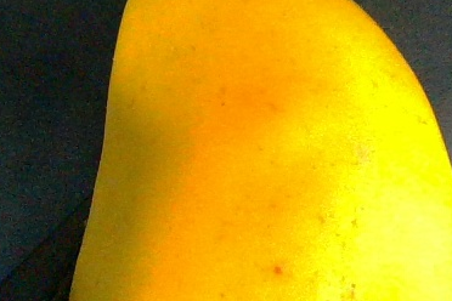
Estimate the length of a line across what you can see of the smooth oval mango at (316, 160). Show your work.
Actual size ≈ 5.4 cm
Opposite edges: (101, 160), (450, 160)
Size in pixels = 450 − 101 = 349 px
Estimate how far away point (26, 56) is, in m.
0.144
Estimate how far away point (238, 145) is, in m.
0.064
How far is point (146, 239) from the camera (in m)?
0.063
